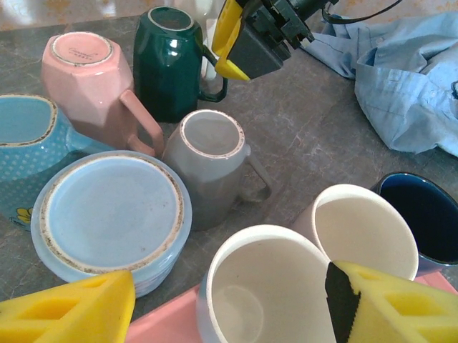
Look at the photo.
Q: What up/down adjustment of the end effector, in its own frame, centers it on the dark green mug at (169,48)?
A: up: 6.2 centimeters
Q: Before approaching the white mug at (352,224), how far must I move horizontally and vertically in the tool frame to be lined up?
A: right: 10.2 centimeters; down: 6.8 centimeters
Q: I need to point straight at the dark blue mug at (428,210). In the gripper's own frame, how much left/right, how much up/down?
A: right: 19.7 centimeters; down: 8.2 centimeters
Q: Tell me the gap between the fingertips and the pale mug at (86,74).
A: 20.3 centimeters
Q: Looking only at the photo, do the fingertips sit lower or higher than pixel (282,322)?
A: higher
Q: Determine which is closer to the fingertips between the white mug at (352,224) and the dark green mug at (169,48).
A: the white mug
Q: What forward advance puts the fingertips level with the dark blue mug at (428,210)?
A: 16.6 centimeters
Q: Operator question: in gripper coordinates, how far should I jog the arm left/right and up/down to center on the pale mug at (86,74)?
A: left: 11.4 centimeters; up: 4.5 centimeters
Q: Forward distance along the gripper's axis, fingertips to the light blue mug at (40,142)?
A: 10.2 centimeters
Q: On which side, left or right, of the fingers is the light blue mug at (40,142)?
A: left
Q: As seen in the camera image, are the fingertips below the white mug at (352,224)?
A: yes
